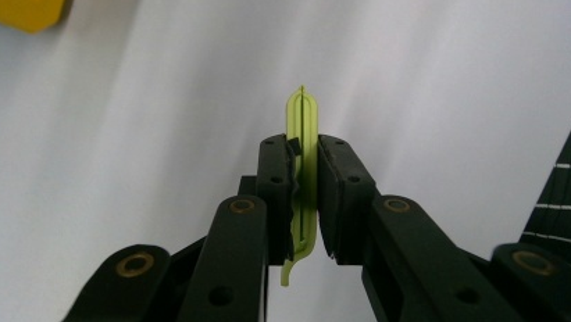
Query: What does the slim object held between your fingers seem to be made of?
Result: Plastic, by the look of it
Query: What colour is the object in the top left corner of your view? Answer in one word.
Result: Yellow
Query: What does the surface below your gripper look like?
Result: Plain, smooth, whitish-grey surface
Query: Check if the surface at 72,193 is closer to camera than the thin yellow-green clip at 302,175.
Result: No
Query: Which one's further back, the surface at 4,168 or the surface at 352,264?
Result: The surface at 4,168
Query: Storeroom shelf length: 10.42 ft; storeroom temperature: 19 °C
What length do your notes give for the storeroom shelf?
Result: 10.42 ft
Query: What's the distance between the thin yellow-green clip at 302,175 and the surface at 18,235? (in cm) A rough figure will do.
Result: 18 cm
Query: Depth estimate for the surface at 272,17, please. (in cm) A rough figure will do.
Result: 16 cm
